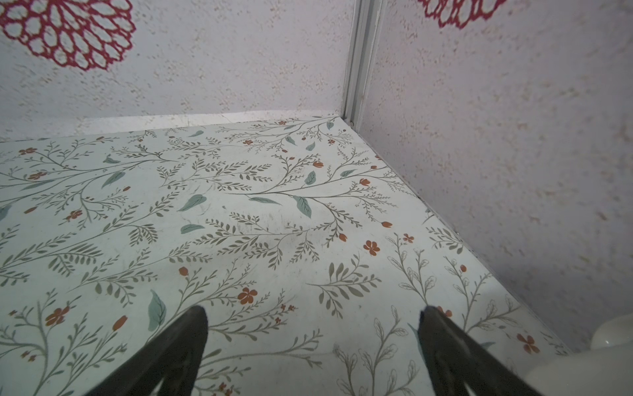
**Question:** Checking: how far is the spot at (319, 250) from my camera right now? Roughly is fine. Say it as you would aloud.
**Answer:** Two hundred twenty-five millimetres.

**Question:** Roughly how far is the spot at (319, 250) from the spot at (176, 310) in the actual scene? Roughly is fine. Say it as you would aloud.
**Answer:** One hundred twenty-nine millimetres.

**Question:** Tell me the distance between the camera and the spot at (255, 93). Roughly is fine. Say it as you would aloud.
**Answer:** Four hundred forty-six millimetres.

**Question:** Which is closer to where the photo was taken from, the spot at (280, 176) or the spot at (410, 235)?
**Answer:** The spot at (410, 235).

**Question:** The spot at (255, 93) is how far from the spot at (410, 235)? Roughly is fine. Say it as you would aloud.
**Answer:** Three hundred eighty-one millimetres.

**Question:** Can you tell if the spot at (176, 310) is more than 400 millimetres away from the camera? Return a boolean.
**Answer:** False

